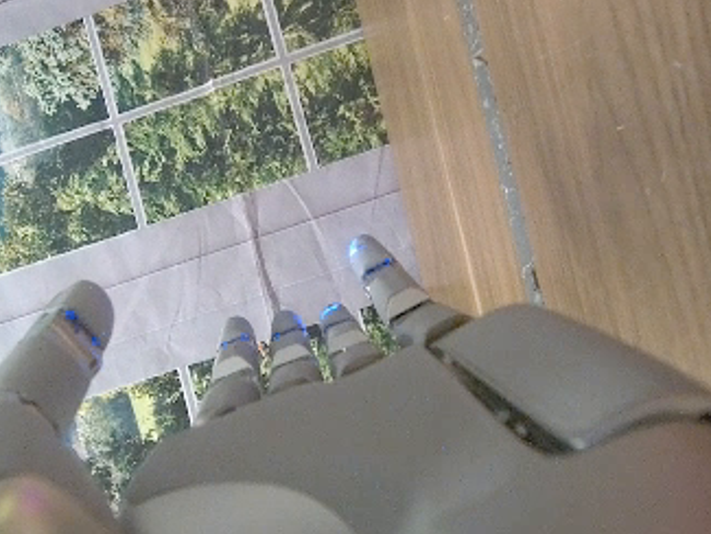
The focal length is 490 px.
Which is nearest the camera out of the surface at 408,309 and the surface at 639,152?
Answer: The surface at 408,309.
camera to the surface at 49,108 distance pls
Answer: Roughly 497 mm.
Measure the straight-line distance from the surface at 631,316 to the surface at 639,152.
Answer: Roughly 60 mm.
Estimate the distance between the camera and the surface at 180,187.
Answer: Roughly 512 mm.
